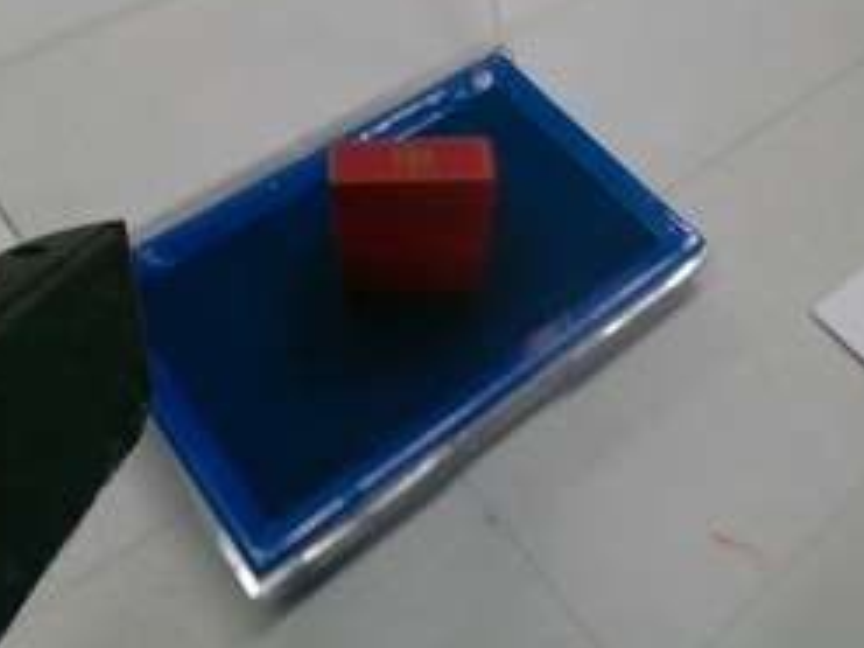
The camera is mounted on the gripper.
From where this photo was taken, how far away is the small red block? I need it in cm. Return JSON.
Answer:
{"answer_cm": 16.0}
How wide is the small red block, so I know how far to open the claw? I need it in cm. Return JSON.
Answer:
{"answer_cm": 3.3}
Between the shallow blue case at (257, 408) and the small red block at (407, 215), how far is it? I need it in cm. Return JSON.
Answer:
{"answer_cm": 5.3}
